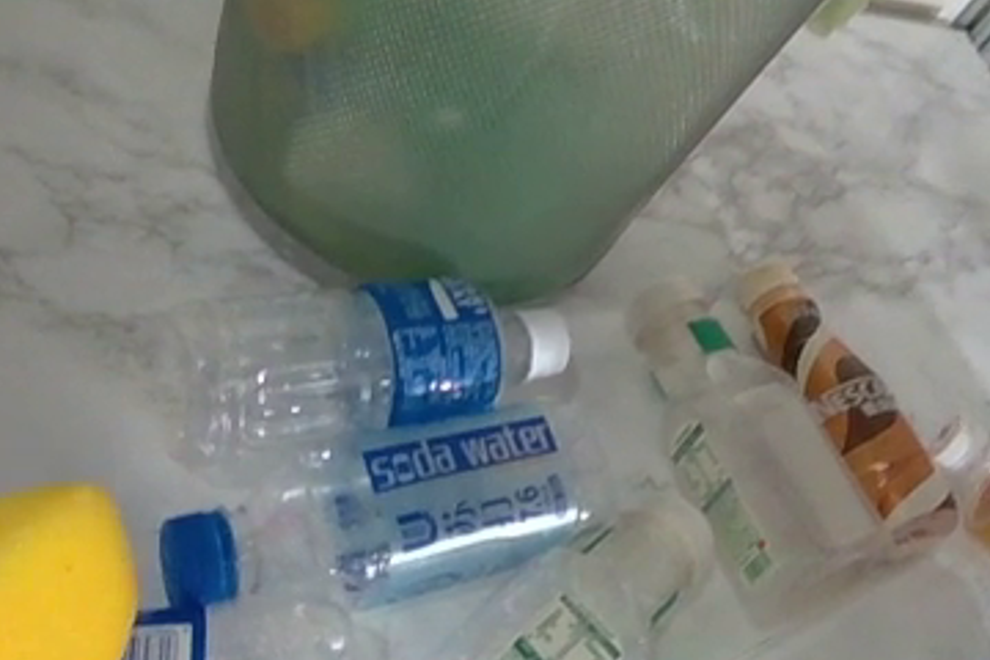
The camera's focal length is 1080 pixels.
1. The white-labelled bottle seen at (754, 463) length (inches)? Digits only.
6.2
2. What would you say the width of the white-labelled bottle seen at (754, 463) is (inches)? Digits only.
2.7
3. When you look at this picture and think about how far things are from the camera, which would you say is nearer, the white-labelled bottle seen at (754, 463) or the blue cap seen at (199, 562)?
blue cap
